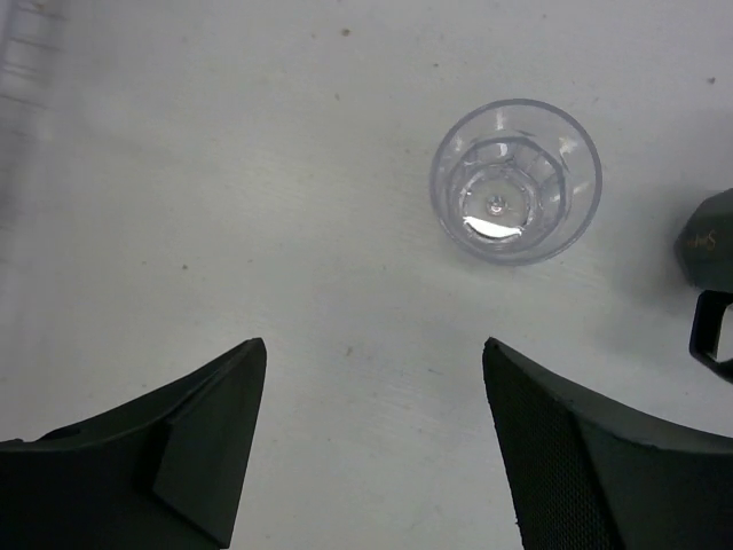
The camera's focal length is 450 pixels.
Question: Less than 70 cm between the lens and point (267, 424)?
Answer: Yes

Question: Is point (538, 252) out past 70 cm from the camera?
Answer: No

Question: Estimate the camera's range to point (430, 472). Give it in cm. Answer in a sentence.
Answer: The photo places point (430, 472) at a depth of 32 cm.

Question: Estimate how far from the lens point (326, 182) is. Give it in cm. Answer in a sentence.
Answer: Relative to the camera, point (326, 182) sits at a depth of 32 cm.

